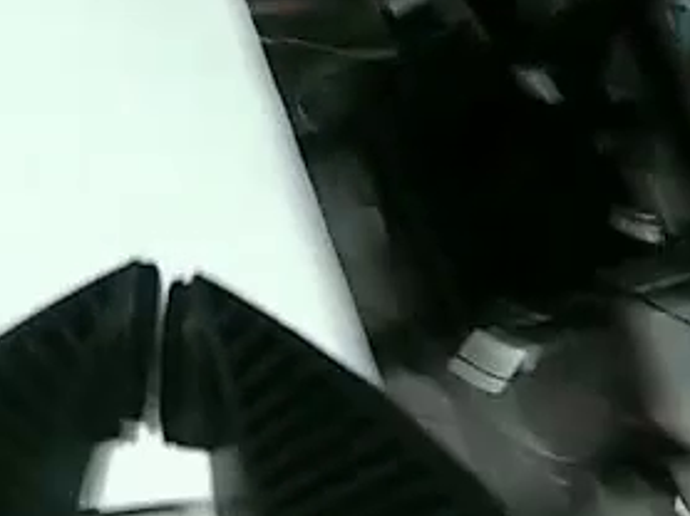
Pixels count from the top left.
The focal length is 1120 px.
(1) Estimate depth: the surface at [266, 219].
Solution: Roughly 54.7 cm.
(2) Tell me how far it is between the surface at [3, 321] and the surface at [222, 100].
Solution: I'd say 18.1 cm.
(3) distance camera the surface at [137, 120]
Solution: Approximately 49.9 cm.
